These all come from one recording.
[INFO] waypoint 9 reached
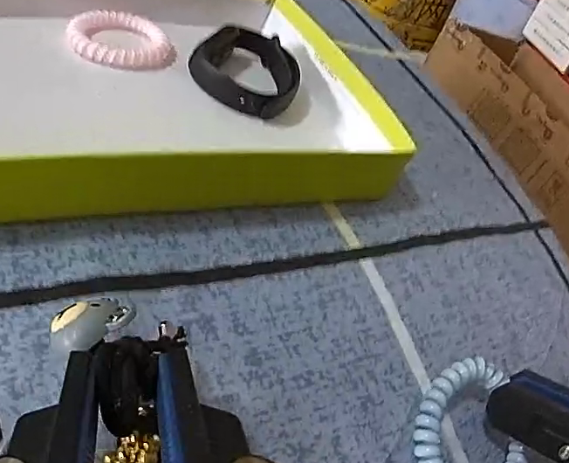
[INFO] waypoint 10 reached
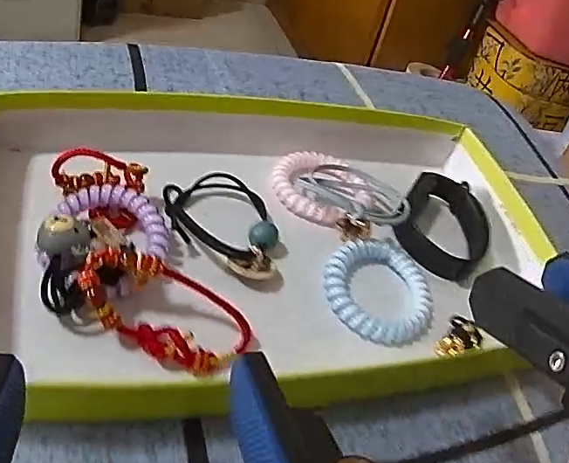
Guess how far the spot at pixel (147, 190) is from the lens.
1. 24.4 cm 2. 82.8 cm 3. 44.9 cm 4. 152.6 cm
1
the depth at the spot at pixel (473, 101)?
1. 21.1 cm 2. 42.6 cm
2
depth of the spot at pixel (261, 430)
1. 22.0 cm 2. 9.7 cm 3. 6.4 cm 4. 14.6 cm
2
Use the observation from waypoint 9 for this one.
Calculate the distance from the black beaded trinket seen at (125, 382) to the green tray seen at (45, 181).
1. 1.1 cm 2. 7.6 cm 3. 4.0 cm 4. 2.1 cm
2
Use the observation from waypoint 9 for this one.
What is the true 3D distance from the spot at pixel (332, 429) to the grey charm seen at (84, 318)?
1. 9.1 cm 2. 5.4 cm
1
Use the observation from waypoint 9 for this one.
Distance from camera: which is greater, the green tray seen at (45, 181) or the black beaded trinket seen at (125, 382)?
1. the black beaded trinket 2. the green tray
2
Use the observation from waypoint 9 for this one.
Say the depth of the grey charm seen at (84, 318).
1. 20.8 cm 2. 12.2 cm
2
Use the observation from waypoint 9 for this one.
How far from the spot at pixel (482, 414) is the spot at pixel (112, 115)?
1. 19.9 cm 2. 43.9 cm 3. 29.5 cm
1
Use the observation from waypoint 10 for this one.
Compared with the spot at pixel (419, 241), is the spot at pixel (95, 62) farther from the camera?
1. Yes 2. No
1
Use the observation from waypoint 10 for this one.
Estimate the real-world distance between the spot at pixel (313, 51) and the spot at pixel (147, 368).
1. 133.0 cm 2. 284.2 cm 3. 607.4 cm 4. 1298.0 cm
1
